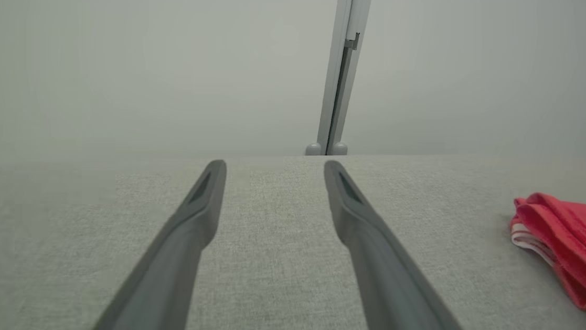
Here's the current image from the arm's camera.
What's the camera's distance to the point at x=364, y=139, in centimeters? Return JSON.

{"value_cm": 67.3}

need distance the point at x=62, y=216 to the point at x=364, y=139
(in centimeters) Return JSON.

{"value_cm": 61.3}

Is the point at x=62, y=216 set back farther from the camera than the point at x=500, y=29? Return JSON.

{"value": false}

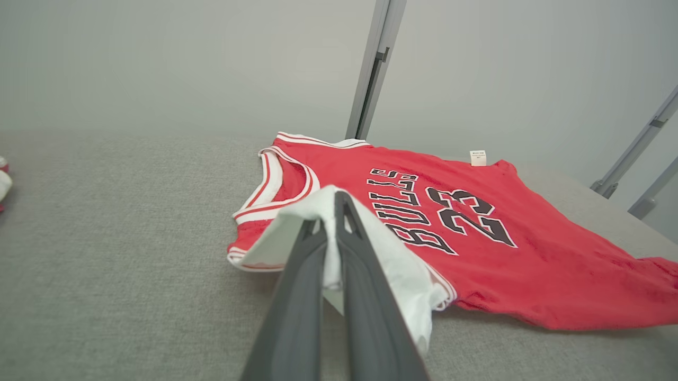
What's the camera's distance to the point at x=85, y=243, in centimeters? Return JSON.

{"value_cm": 19.2}

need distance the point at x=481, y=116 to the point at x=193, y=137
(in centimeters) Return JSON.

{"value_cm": 76.8}

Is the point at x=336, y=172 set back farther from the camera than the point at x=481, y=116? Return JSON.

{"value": false}

